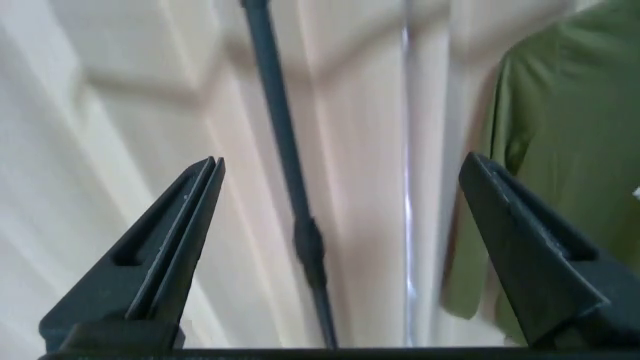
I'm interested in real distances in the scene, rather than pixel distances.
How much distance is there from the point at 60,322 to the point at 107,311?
0.011 m

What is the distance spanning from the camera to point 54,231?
1.656 feet

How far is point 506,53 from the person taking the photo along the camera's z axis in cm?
40.5

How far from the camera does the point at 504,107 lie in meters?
0.431

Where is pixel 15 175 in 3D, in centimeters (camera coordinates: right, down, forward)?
(-42.3, -0.5, 44.5)

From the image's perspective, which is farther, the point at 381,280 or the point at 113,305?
the point at 381,280

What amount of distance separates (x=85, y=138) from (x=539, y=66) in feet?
1.951

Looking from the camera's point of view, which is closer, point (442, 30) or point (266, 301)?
point (442, 30)

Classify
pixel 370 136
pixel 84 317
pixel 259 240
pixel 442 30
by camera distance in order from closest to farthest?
pixel 84 317
pixel 442 30
pixel 370 136
pixel 259 240

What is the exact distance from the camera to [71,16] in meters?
0.344

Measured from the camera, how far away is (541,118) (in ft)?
1.344

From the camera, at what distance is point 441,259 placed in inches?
23.58

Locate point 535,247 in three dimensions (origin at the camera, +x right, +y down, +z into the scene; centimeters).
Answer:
(7.1, 2.2, 10.5)

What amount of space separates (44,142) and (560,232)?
568 millimetres

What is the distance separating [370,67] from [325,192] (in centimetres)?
24.2

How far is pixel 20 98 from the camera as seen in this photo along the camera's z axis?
404mm

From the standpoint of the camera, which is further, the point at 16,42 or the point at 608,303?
the point at 16,42

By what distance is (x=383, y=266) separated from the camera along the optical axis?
2.074 ft

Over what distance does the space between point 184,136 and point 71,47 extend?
0.530 ft

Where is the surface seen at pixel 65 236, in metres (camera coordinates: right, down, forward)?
(-0.408, 0.093, 0.514)

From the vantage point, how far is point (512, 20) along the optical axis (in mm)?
413

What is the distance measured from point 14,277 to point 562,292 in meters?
0.759

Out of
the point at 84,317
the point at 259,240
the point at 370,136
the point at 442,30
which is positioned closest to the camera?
the point at 84,317
